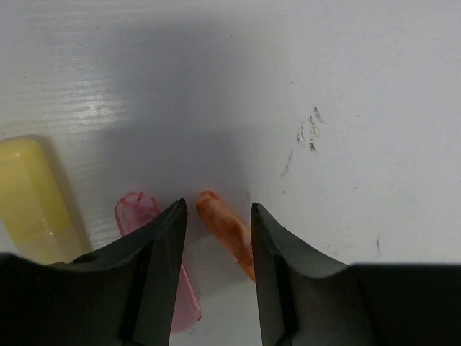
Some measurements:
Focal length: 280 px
**Question:** If the arm must grab whichever item is horizontally nearer the right edge of the image, which does it take, the pink pen located at x=140, y=215 or the yellow pen located at x=29, y=195?
**Answer:** the pink pen

**Question:** Splitting the image down the middle and listing items per half, on which half's list, right or left, does the yellow pen located at x=29, y=195 not appear?
**Answer:** right

**Question:** Would the claim 'the orange pen located at x=229, y=232 sits to the left of the pink pen located at x=140, y=215 from the camera's view' be accurate?
**Answer:** no

